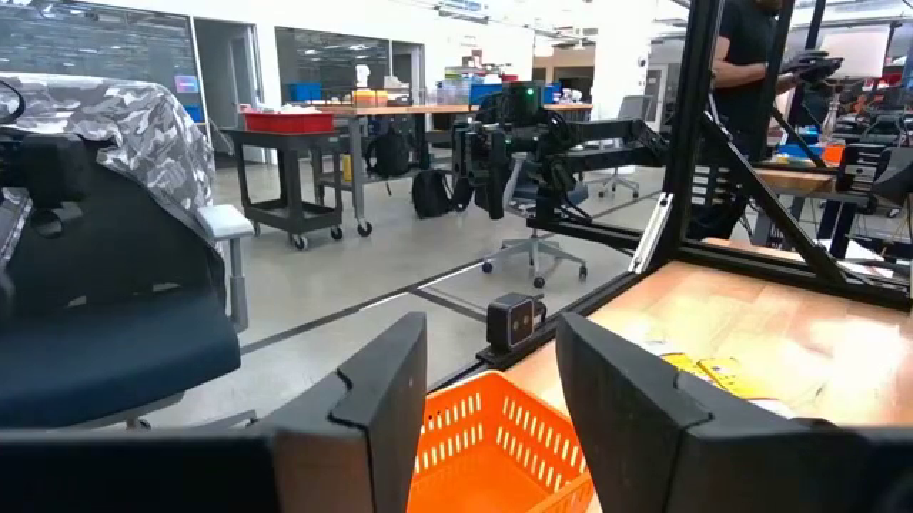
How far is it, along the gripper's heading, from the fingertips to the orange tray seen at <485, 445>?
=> 0.168 metres.
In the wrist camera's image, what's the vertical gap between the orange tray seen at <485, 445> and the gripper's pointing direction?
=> Down by 0.192 metres.
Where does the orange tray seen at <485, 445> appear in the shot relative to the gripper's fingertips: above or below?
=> Below.
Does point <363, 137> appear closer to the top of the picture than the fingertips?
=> Yes.
